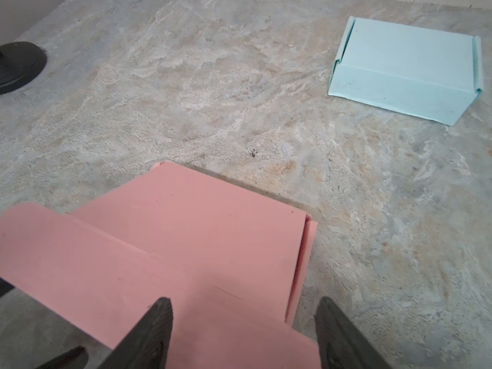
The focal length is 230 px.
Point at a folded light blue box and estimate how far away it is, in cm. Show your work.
Location: (405, 69)
Edge pixels: (399, 112), (420, 27)
Size in the image = sqrt((420 - 399)^2 + (112 - 27)^2) = 88 px
Real size ≈ 11.4 cm
Depth = focal length * real size / size in the image = 230 * 11.4 / 88 = 29.8 cm
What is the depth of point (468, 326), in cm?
18.6
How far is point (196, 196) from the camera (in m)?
0.220
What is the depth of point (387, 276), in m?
0.207
